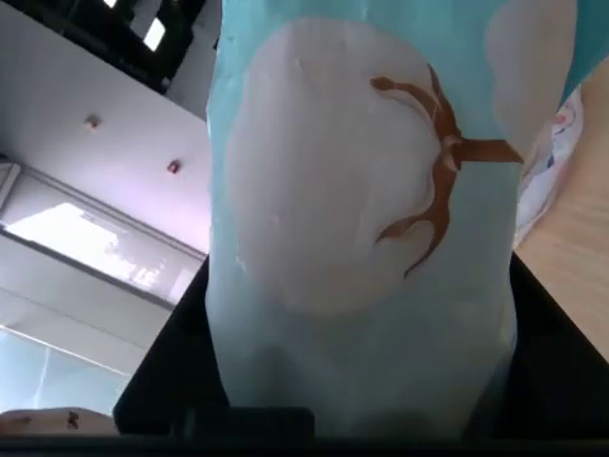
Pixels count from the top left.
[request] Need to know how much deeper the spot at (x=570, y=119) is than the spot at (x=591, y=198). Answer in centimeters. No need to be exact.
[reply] 5
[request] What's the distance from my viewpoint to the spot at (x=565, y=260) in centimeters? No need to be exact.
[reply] 30
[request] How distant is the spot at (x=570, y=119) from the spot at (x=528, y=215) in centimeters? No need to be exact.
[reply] 10
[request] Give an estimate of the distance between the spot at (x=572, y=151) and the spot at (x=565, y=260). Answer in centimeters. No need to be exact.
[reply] 11
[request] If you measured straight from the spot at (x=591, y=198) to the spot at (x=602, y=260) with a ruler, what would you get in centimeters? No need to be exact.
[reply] 6
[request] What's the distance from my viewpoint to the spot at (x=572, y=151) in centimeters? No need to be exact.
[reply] 34
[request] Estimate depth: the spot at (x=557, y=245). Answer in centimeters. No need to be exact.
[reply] 31
